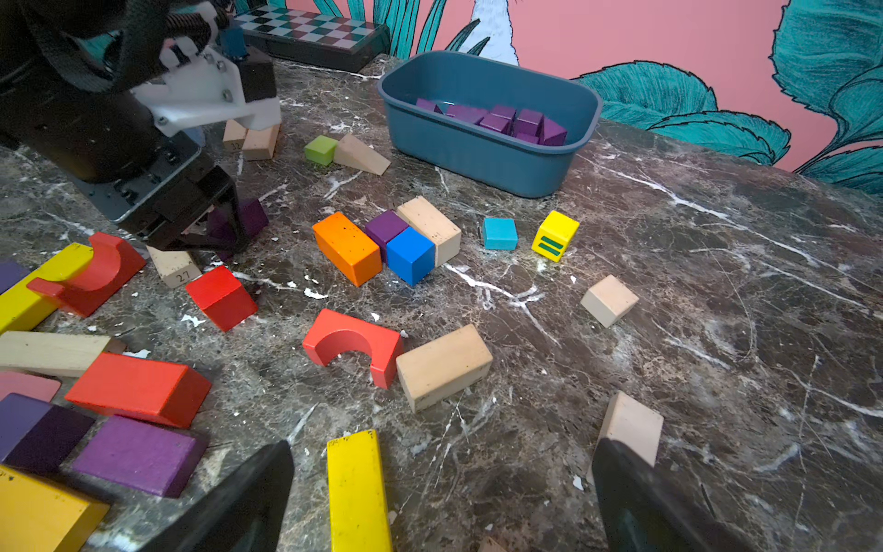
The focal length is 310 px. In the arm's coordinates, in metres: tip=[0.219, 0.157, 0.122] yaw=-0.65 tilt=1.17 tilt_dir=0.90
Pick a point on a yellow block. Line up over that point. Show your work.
Yellow block: pixel (360, 522)
Where the gripper would land: (427, 511)
Error right in the picture ≈ -0.037 m
Error up in the picture ≈ -0.006 m
Picture right, in the arm's axes = (cos(yaw), sin(yaw)) = (cos(-0.65), sin(-0.65)) = (0.796, -0.605)
Picture up, in the arm's axes = (-sin(yaw), cos(yaw)) = (0.605, 0.796)
Move = error right · picture right + error up · picture up = -0.037 · (0.796, -0.605) + (-0.006) · (0.605, 0.796) = (-0.033, 0.018) m
Goal = tip + move = (0.219, 0.157) + (-0.033, 0.018) = (0.186, 0.175) m
Distance to move = √((-0.033)² + 0.018²) = 0.038 m
Lined up to begin with (within 0.02 m)? 0.038 ≥ 0.02, so no
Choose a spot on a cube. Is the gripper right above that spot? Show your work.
Cube: pixel (409, 250)
Where the gripper would land: (427, 511)
Error right in the picture ≈ -0.021 m
Error up in the picture ≈ 0.167 m
Picture right, in the arm's axes = (cos(yaw), sin(yaw)) = (cos(-0.65), sin(-0.65)) = (0.796, -0.605)
Picture up, in the arm's axes = (-sin(yaw), cos(yaw)) = (0.605, 0.796)
Move = error right · picture right + error up · picture up = -0.021 · (0.796, -0.605) + 0.167 · (0.605, 0.796) = (0.084, 0.146) m
Goal = tip + move = (0.219, 0.157) + (0.084, 0.146) = (0.303, 0.303) m
Distance to move = √(0.084² + 0.146²) = 0.168 m
Lined up (within 0.02 m)? 0.168 ≥ 0.02, so no
